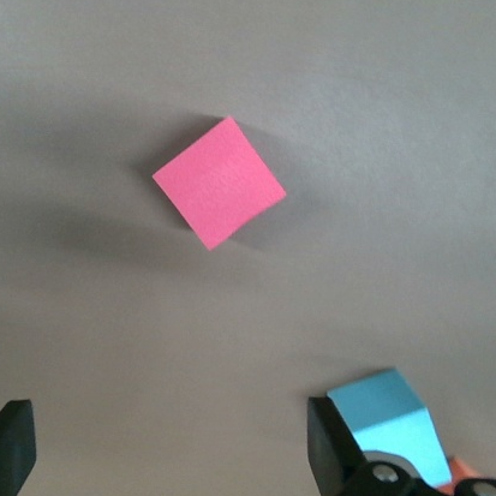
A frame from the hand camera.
**Question:** If the teal block at (387, 419) slid sideways at a constant speed, which way, left or right, would get it out of the photo later?
**Answer:** Left.

**Question:** To keep the teal block at (387, 419) in view, which half of the photo should you cover, the left or right?
**Answer:** Left.

